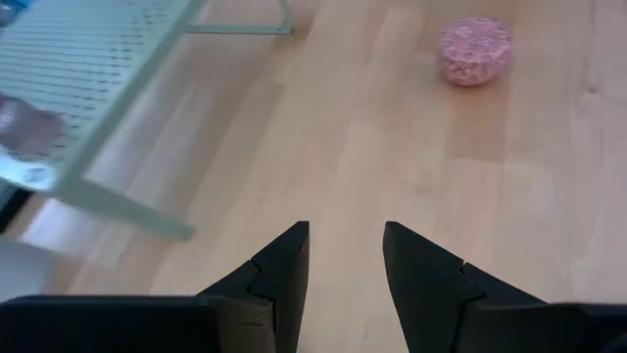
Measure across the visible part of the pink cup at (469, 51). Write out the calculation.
Real size ≈ 6.0 cm
Endpoints: (441, 51), (510, 51)
Size in the image = 510 - 441 = 69 px
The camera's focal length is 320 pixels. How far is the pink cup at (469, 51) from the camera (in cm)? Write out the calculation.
Distance from the camera = focal length · real size / size in the image = 320 · 6.0 / 69 = 27.8 cm
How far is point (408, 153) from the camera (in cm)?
29.8
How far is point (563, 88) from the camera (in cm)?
29.1
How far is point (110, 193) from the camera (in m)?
0.229
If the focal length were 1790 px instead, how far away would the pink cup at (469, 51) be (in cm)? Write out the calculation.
Distance from the camera = focal length · real size / size in the image = 1790 · 6.0 / 69 = 155.7 cm
